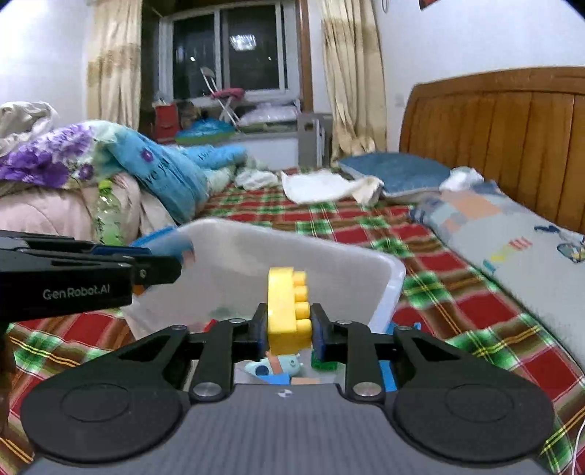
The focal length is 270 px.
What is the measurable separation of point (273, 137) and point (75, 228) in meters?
1.817

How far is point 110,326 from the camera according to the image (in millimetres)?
345

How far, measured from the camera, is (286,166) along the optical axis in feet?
6.909

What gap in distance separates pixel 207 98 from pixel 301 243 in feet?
8.506

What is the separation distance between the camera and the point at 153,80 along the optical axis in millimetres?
2091

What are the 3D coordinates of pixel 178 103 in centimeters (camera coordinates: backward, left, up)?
(-223.4, 107.4, 137.0)

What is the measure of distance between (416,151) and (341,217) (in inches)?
34.06

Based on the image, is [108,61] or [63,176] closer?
[63,176]

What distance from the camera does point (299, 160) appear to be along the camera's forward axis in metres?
2.066

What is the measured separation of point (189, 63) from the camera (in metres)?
2.216

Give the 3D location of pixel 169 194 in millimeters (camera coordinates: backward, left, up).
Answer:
(-599, 286, 122)

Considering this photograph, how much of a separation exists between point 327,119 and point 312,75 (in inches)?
15.32

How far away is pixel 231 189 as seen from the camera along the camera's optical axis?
3.823 ft

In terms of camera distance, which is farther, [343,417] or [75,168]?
[75,168]

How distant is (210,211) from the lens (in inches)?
33.98

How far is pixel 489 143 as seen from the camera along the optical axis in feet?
2.407

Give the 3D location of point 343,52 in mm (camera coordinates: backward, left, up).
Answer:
(-1597, -395, 1400)

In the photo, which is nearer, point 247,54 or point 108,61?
point 108,61

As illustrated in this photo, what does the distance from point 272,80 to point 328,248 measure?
262.7 centimetres

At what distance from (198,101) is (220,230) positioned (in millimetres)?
2572

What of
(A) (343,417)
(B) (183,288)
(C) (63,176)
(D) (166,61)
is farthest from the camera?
(D) (166,61)

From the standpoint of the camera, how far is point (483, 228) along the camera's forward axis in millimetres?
485

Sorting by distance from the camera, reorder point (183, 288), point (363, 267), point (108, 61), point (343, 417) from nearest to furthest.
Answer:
point (343, 417)
point (363, 267)
point (183, 288)
point (108, 61)
